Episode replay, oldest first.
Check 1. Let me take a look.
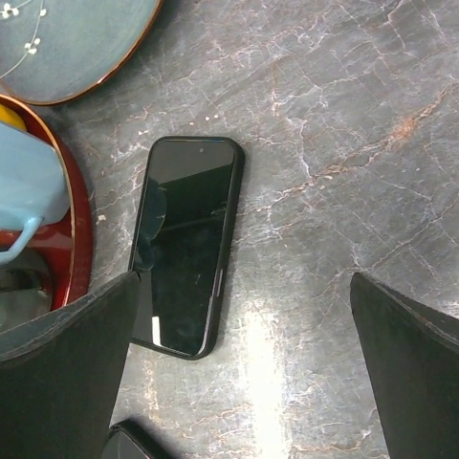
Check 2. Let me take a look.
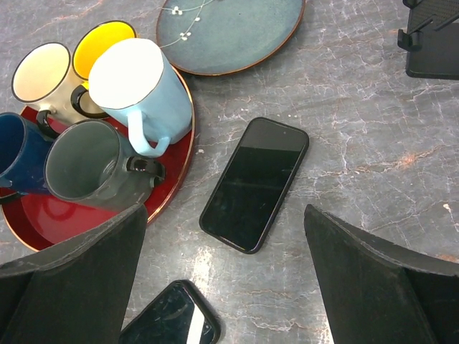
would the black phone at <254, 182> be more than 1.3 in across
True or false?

True

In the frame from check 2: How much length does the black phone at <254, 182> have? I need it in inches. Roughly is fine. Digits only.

6

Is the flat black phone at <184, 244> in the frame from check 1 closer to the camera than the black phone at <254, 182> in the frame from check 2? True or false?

True

